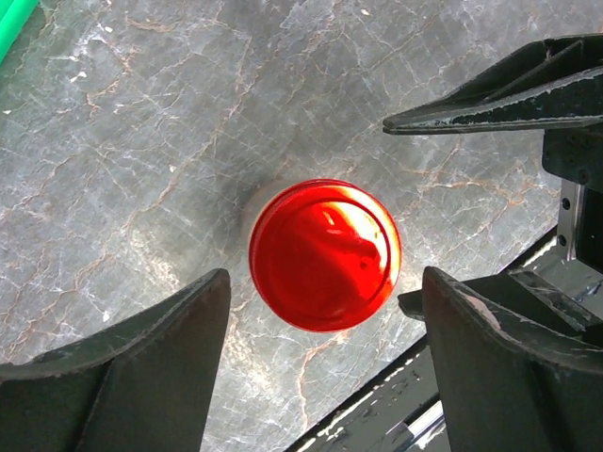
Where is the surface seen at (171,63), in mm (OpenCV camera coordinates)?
(-81, -102, 261)

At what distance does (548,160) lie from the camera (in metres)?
0.185

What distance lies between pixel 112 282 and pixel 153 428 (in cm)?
20.6

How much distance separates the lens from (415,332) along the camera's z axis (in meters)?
0.315

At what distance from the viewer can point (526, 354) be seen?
0.071 metres

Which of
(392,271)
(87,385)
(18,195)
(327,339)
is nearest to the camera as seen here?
(87,385)

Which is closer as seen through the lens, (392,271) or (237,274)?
(392,271)

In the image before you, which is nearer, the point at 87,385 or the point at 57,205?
the point at 87,385

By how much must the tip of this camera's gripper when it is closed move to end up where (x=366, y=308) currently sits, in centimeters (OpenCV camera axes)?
(1.9, 1.5, 1.9)

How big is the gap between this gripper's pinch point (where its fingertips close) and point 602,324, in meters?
0.124

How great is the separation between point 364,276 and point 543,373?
4.02 inches

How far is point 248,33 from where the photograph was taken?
0.267 m

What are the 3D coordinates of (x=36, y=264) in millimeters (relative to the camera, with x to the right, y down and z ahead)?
(-163, 24, 261)

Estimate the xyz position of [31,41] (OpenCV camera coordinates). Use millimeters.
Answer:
(-157, -107, 246)

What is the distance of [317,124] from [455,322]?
20.2 cm

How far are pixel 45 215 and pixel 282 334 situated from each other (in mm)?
170

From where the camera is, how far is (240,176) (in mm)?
277

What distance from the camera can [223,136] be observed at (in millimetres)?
272

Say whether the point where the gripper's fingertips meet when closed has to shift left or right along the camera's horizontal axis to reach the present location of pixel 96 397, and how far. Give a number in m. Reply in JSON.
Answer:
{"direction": "left", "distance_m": 0.041}

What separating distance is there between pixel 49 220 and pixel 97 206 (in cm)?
2.9

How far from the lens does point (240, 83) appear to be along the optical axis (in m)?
0.270

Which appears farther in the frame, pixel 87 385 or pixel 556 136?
pixel 556 136

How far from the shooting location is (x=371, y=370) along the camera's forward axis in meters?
0.312

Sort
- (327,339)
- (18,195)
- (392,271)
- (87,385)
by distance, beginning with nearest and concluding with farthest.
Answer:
(87,385) < (392,271) < (18,195) < (327,339)

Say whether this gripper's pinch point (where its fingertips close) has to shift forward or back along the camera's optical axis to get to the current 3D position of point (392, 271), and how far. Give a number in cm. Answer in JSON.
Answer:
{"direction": "forward", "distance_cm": 1.9}

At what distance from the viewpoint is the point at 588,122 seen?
0.128 metres

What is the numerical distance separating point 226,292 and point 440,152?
0.713 feet
